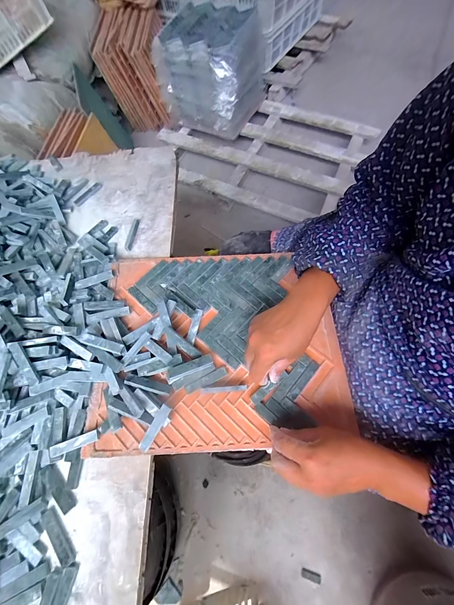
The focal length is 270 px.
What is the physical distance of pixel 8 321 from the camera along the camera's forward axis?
0.396 meters

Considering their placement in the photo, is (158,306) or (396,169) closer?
(396,169)

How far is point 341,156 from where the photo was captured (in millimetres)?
1060

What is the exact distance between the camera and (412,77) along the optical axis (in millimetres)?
1363

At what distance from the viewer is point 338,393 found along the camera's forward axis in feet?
1.234

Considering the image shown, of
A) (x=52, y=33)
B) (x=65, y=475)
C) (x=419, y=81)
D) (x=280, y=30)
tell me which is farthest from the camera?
(x=419, y=81)

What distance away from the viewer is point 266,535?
27.00 inches

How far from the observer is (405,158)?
0.286 meters

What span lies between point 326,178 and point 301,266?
863 mm

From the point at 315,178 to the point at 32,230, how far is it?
961 millimetres

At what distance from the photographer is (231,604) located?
0.637 meters

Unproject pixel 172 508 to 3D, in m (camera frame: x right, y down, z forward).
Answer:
(-0.135, 0.513, 0.665)

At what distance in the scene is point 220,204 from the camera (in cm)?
106.5

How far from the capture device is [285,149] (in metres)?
1.137

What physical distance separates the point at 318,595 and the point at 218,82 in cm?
157.5

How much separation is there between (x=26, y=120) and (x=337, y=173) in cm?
106.9

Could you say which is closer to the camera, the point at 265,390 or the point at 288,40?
the point at 265,390

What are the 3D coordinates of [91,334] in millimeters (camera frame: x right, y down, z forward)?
(-191, 46, 377)

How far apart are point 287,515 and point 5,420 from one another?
2.266ft

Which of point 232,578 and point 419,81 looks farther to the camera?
point 419,81

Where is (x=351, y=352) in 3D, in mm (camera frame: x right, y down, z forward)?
(170, 68, 364)

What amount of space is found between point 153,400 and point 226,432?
108 millimetres

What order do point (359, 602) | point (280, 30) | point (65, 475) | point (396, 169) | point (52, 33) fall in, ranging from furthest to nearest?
point (280, 30) > point (52, 33) > point (359, 602) > point (65, 475) > point (396, 169)
